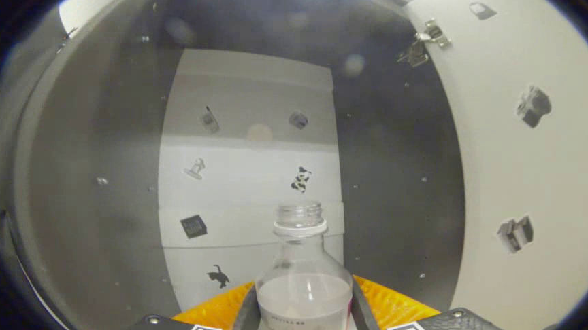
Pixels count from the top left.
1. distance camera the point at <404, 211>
It's 0.30m away.
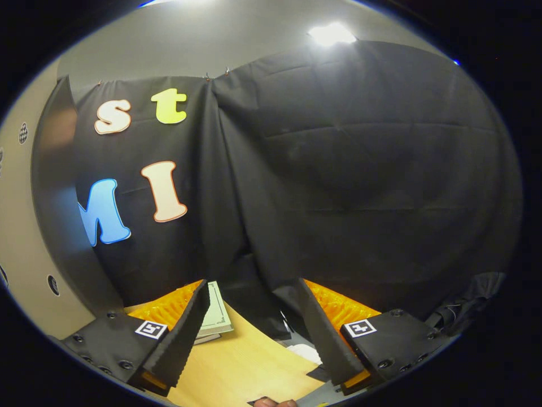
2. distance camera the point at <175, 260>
It's 0.75m away.
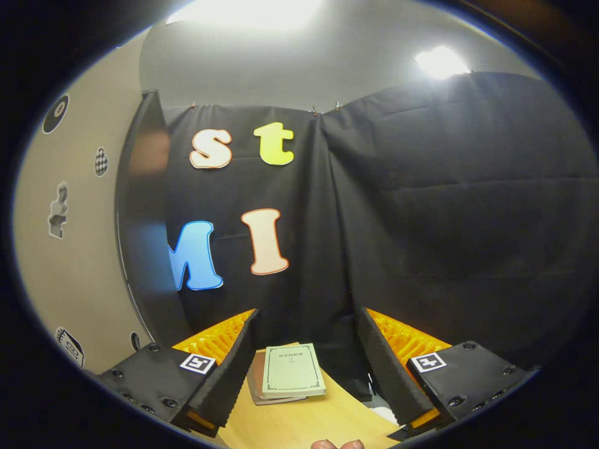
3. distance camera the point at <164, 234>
It's 0.47m away.
